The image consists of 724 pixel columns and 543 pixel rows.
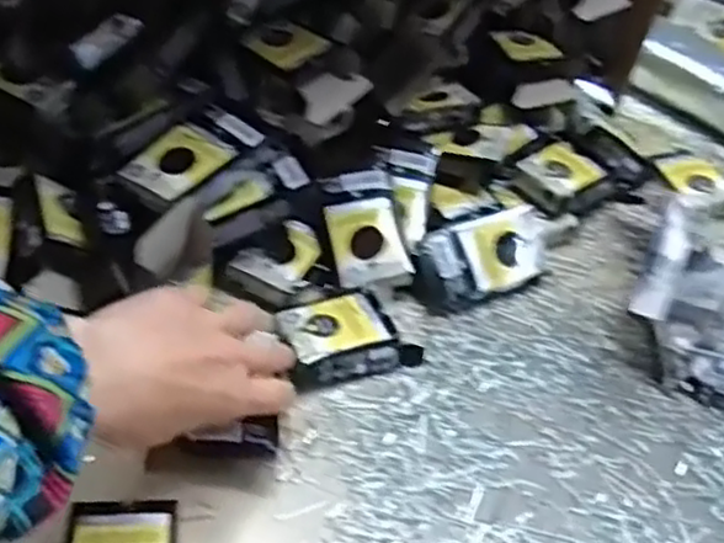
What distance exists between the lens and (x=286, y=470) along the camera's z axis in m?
0.47

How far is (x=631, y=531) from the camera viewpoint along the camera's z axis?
0.47 meters

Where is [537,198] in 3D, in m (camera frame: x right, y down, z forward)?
(0.138, -0.057, 0.639)

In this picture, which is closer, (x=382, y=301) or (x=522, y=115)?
(x=382, y=301)

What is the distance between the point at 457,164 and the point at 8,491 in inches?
16.96

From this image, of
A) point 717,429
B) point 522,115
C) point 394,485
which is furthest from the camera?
point 522,115

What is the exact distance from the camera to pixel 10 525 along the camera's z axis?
0.948 ft

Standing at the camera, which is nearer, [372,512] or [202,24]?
[372,512]

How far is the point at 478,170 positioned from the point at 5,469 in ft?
1.42

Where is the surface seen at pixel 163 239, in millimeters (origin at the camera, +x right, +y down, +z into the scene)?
(-117, -19, 480)

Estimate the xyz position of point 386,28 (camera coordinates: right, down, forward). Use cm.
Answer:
(2.0, -19.8, 67.0)

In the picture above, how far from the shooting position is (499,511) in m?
0.47

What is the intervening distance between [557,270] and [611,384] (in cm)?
11.5

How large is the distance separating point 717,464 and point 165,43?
1.509ft

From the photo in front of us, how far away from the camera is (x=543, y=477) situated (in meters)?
0.49

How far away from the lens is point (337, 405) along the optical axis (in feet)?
1.68

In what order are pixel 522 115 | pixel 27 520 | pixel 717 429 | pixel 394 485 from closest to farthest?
pixel 27 520
pixel 394 485
pixel 717 429
pixel 522 115

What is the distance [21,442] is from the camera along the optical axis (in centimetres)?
29.6

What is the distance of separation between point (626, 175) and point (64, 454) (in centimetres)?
52.6

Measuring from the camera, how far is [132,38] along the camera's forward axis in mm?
582

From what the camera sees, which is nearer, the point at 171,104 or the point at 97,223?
the point at 97,223

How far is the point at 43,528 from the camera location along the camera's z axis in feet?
1.40

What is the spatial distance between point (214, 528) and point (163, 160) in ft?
0.77
